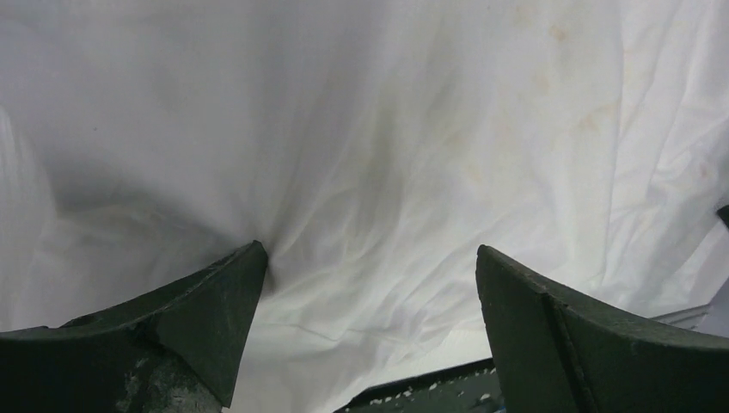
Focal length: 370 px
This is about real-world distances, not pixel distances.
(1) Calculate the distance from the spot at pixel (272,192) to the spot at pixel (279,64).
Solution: approx. 1.9 inches
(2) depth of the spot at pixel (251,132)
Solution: approx. 5.1 inches
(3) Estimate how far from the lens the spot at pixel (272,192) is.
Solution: approx. 5.7 inches
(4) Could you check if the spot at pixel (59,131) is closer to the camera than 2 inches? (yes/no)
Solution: no
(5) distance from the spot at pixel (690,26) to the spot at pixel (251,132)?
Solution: approx. 10.7 inches
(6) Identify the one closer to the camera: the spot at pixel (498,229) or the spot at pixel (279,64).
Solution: the spot at pixel (279,64)
